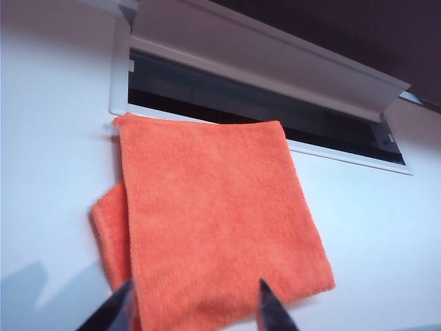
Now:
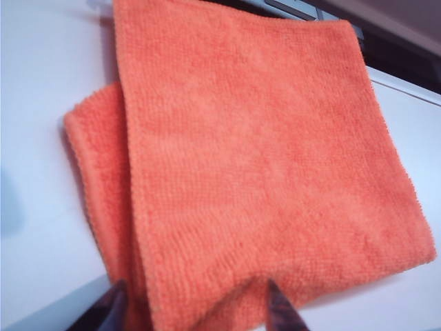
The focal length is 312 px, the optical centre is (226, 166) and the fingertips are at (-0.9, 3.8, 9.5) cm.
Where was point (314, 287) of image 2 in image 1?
[243, 307]
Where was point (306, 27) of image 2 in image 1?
[248, 127]
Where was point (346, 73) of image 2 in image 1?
[276, 157]
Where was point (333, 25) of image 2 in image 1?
[267, 125]
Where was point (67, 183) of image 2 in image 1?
[92, 248]
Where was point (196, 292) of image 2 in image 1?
[166, 310]
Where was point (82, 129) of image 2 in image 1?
[102, 215]
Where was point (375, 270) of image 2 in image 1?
[285, 296]
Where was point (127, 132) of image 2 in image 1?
[128, 214]
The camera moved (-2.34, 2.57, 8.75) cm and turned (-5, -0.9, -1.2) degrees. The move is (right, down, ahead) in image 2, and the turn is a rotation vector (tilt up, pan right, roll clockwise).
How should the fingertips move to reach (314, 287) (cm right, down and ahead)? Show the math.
Same point in image 1: (243, 307)
Lens distortion: small
Without the rotation = (243, 307) rotated by (5, 0.9, 1.2) degrees = (245, 276)
Parallax in x = 245 - 314 = -69 px
Pixels from centre = 245 - 226 = 19 px
Depth = (focal length * move right - pixels from centre * move ahead) / parallax = (312 * (-2.34) - 19 * 8.75) / (-69) = (-730.08 - 166.25) / (-69) = -896.33 / (-69) = 13.0 cm
Right of the camera = (x - centre x) * depth / focal length = (314 - 226) * 13.0 / 312 = 3.7 cm
Down from the camera = (y - centre y) * depth / focal length = (287 - 166) * 13.0 / 312 = 5.0 cm
From the fingertips = (right, down, depth) - fingertips = (3.7, 5.0, 13.0) - (-0.9, 3.8, 9.5) = (4.6, 1.2, 3.5) cm
Between the fingers? no
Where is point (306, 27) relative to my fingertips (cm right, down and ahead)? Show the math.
Same point in image 1: (248, 127)
Lens distortion: small
Without the rotation = (248, 127) rotated by (5, 0.9, 1.2) degrees = (254, 99)
Parallax in y = 99 - 27 = 72 px
Pixels from centre = 99 - 166 = -67 px
Depth = (focal length * move down - pixels from centre * move ahead) / parallax = (312 * 2.57 - (-67) * 8.75) / 72 = (801.84 - (-586.25)) / 72 = 1388.09 / 72 = 19.3 cm
Right of the camera = (x - centre x) * depth / focal length = (306 - 226) * 19.3 / 312 = 4.9 cm
Down from the camera = (y - centre y) * depth / focal length = (27 - 166) * 19.3 / 312 = -8.6 cm
From the fingertips = (right, down, depth) - fingertips = (4.9, -8.6, 19.3) - (-0.9, 3.8, 9.5) = (5.8, -12.4, 9.8) cm
Between the fingers? no
